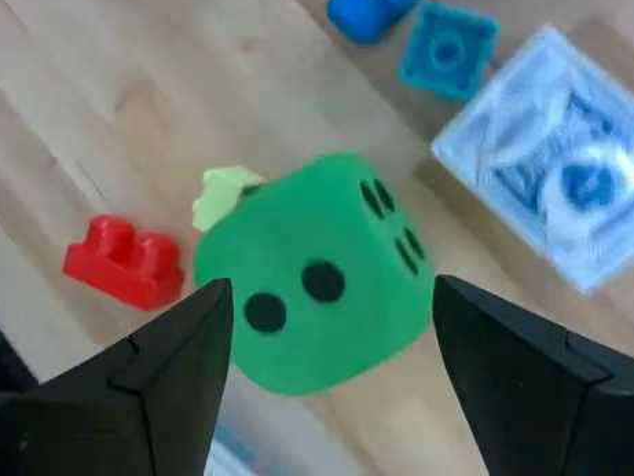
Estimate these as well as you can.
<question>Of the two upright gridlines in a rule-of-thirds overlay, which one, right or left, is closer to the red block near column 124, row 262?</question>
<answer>left</answer>
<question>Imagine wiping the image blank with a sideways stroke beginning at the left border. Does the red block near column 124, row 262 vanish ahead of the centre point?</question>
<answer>yes</answer>
